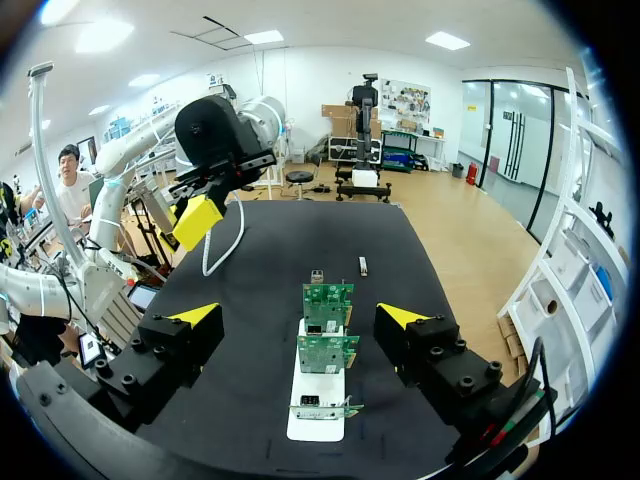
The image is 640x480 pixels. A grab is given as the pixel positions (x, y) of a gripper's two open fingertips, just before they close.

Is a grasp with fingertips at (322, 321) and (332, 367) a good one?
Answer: Yes

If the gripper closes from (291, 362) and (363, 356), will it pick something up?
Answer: No

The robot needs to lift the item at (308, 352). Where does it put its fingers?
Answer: [[292, 346], [361, 342]]

